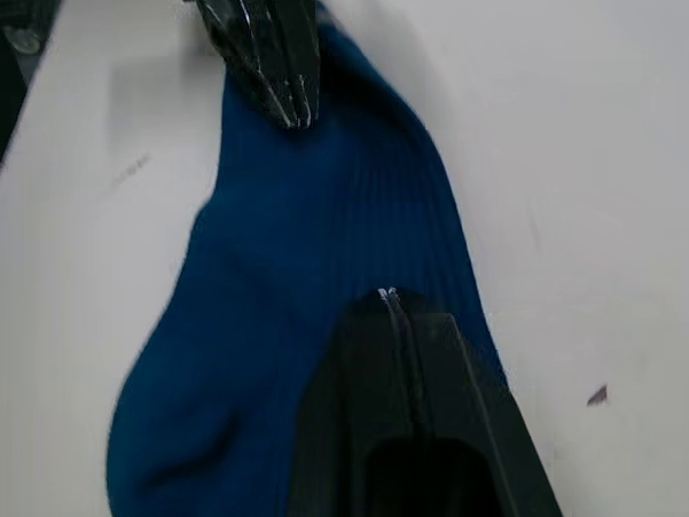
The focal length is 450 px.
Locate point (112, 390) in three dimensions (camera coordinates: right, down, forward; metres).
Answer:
(-0.052, 0.029, 0.100)

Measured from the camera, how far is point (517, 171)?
140 mm

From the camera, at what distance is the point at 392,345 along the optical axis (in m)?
0.068

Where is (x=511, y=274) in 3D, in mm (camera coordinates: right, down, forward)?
(45, 4, 119)

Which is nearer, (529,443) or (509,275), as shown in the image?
(529,443)

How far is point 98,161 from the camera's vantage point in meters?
0.144

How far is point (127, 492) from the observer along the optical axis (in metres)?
0.086

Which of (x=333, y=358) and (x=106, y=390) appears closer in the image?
(x=333, y=358)

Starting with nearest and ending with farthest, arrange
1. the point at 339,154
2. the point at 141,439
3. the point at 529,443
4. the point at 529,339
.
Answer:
the point at 529,443 < the point at 141,439 < the point at 529,339 < the point at 339,154

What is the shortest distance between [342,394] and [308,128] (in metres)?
0.101

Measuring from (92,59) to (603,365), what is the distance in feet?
0.667

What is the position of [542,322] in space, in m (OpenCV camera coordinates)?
(0.051, 0.017, 0.113)

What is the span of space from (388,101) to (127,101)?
0.093 meters

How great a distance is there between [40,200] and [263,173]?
2.68 inches

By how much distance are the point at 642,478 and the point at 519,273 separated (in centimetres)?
5.3

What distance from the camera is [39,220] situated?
13.1 cm

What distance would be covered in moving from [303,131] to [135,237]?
60 millimetres

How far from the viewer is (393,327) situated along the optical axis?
0.237 ft

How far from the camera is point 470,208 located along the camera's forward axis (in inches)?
5.15

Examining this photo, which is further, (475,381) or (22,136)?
(22,136)

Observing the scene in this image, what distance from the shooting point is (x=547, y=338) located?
4.36 inches

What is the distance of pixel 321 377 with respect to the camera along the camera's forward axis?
0.222ft

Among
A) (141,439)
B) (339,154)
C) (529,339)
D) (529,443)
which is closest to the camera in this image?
(529,443)
